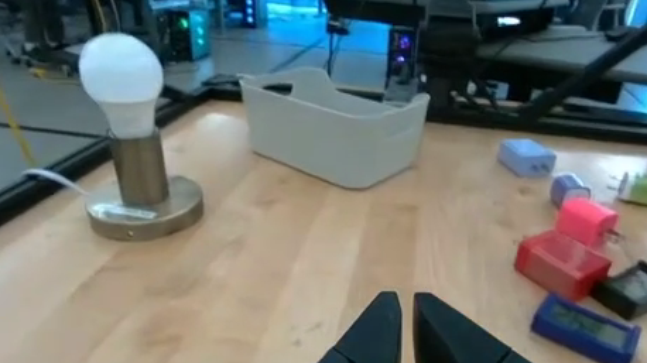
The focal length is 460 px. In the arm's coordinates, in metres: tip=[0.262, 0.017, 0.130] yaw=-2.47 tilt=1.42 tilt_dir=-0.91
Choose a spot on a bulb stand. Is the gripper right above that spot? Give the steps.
Bulb stand: pixel (147, 206)
Going straight down, the gripper lands: below the image
Error right in the image ≈ -0.192 m
Error up in the image ≈ 0.273 m
Image right, in the arm's axes = (cos(yaw), sin(yaw)) = (cos(-2.47), sin(-2.47)) = (-0.783, -0.622)
Image up, in the arm's axes = (-sin(yaw), cos(yaw)) = (0.622, -0.783)
Move = error right * image right + error up * image up = -0.192 * (-0.783, -0.622) + 0.273 * (0.622, -0.783) = (0.320, -0.094) m
New position = tip + move = (0.262, 0.017) + (0.320, -0.094) = (0.582, -0.077) m
Length of the move = sqrt(0.320^2 + (-0.094)^2) = 0.334 m
Lined up (within 0.02 m)? 0.334 >= 0.02, so no
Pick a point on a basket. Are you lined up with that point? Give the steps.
Basket: pixel (345, 137)
Going straight down, the gripper lands: below the image
Error right in the image ≈ -0.023 m
Error up in the image ≈ 0.366 m
Image right, in the arm's axes = (cos(yaw), sin(yaw)) = (cos(-2.47), sin(-2.47)) = (-0.783, -0.622)
Image up, in the arm's axes = (-sin(yaw), cos(yaw)) = (0.622, -0.783)
Move = error right * image right + error up * image up = -0.023 * (-0.783, -0.622) + 0.366 * (0.622, -0.783) = (0.246, -0.272) m
New position = tip + move = (0.262, 0.017) + (0.246, -0.272) = (0.508, -0.255) m
Length of the move = sqrt(0.246^2 + (-0.272)^2) = 0.367 m
Lined up (within 0.02 m)? 0.367 >= 0.02, so no
